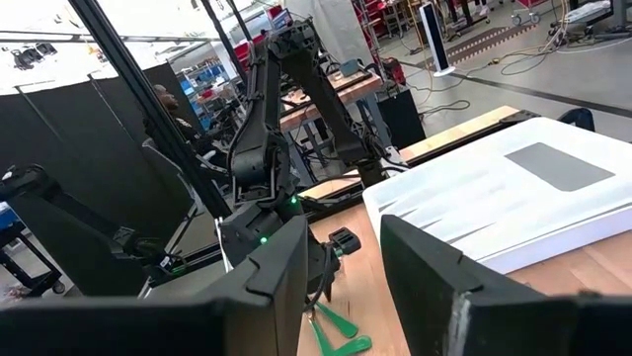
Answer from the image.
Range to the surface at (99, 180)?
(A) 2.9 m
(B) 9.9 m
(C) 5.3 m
(A)
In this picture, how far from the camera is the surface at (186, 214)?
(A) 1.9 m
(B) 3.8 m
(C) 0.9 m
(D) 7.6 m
(B)
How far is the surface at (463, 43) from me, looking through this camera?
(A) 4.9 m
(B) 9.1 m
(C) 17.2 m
(A)
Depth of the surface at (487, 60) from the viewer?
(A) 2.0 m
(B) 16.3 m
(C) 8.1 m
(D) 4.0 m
(D)
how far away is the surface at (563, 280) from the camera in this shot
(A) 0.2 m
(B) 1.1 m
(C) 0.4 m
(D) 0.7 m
(C)
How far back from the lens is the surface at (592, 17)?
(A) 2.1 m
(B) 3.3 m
(B)
